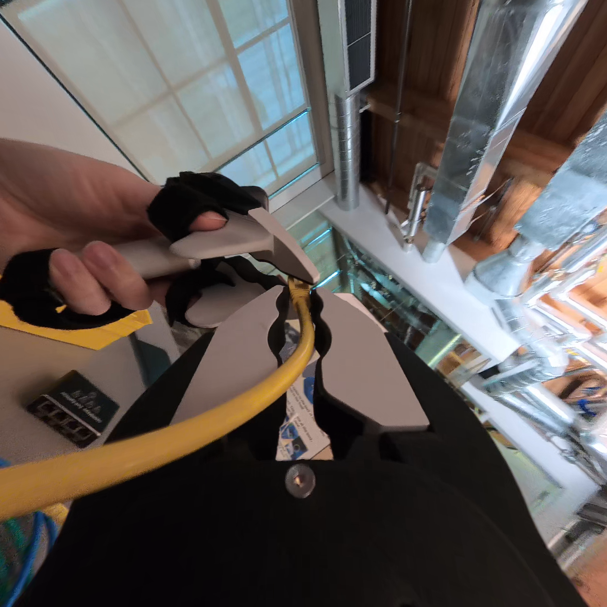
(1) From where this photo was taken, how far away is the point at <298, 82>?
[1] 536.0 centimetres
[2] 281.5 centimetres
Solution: [2] 281.5 centimetres
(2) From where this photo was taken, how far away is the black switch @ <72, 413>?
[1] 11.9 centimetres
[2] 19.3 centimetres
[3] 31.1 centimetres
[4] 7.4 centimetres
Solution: [3] 31.1 centimetres
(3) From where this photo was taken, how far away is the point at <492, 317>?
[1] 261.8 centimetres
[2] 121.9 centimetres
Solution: [1] 261.8 centimetres
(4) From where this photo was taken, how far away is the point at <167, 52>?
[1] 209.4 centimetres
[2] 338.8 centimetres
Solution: [1] 209.4 centimetres
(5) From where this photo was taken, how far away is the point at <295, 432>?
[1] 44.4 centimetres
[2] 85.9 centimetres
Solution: [1] 44.4 centimetres
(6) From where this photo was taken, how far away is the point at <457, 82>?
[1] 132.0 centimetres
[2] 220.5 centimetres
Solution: [2] 220.5 centimetres
